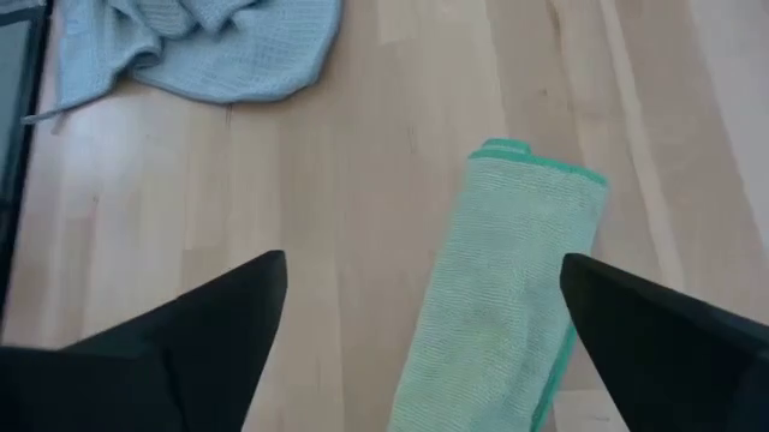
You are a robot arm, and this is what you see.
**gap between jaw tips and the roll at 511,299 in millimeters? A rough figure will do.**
Around 159 mm to the roll at 511,299.

